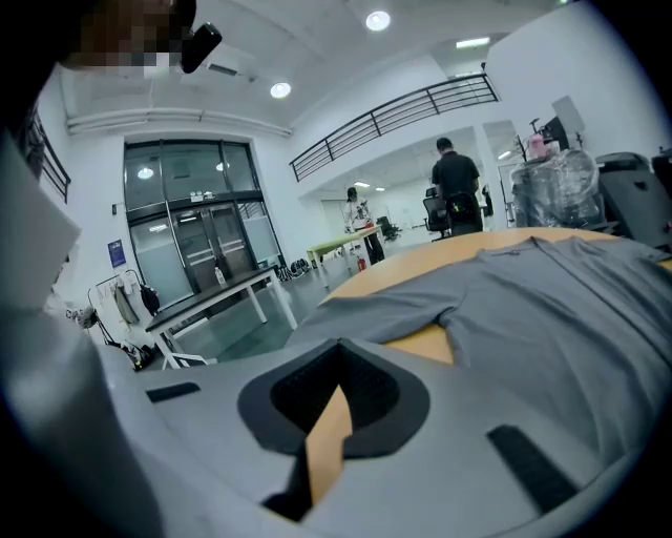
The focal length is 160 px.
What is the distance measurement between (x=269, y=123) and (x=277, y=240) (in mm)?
3751

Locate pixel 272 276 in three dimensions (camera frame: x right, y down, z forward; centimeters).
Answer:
(-66.3, 14.0, 153.6)

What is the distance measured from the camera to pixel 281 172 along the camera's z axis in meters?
4.60

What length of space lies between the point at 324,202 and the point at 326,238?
1545 mm

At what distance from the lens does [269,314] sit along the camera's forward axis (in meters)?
2.35

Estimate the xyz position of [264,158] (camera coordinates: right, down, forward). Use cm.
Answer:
(-224.7, -319.5, 406.2)

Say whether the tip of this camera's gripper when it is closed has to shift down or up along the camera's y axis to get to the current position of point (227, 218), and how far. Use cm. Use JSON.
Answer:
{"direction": "up", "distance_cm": 120.5}

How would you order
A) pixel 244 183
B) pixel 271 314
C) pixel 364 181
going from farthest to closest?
1. pixel 364 181
2. pixel 244 183
3. pixel 271 314

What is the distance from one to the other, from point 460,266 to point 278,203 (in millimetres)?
4996

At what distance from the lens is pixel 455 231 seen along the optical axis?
4.492ft

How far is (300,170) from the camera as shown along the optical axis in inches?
190.34

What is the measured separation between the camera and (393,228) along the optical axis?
673.7cm

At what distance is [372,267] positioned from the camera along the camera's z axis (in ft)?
1.96

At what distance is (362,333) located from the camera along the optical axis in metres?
0.24

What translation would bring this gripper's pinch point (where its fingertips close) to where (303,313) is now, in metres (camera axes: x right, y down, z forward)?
(-0.455, 0.635, 1.970)

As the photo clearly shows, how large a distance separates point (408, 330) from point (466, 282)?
0.557 feet

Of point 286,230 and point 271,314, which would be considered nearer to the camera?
point 271,314

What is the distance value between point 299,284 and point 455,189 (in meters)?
3.34

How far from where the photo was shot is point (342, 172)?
404.0cm

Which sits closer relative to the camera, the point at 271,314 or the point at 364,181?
the point at 271,314

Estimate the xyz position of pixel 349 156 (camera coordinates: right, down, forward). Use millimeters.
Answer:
(299, -2857, 3764)

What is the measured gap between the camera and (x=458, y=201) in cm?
124.1

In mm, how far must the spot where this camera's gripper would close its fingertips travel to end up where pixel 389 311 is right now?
194

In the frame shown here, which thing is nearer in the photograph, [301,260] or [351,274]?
[351,274]

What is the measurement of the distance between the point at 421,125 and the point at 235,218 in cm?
502.3

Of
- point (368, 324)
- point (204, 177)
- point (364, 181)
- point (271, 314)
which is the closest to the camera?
point (368, 324)

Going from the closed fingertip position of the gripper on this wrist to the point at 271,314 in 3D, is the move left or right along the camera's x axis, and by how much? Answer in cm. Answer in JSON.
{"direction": "left", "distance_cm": 103.5}
